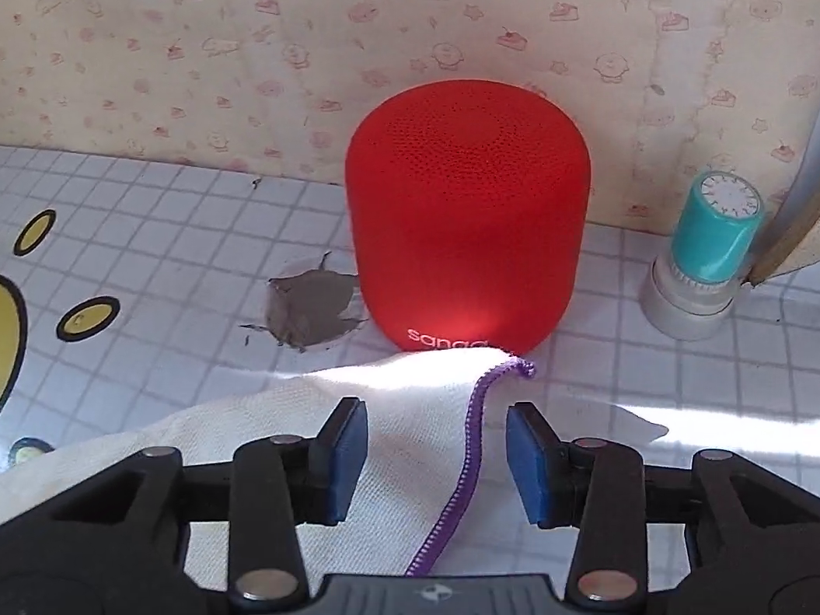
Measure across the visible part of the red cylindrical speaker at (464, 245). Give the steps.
Real span ≈ 8.7 cm
Endpoints: (461, 347), (470, 80)
Span in the image = sqrt((470 - 461)^2 + (347 - 80)^2) = 267 px
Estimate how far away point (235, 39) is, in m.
0.213
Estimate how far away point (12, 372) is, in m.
0.203
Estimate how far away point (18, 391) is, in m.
0.197
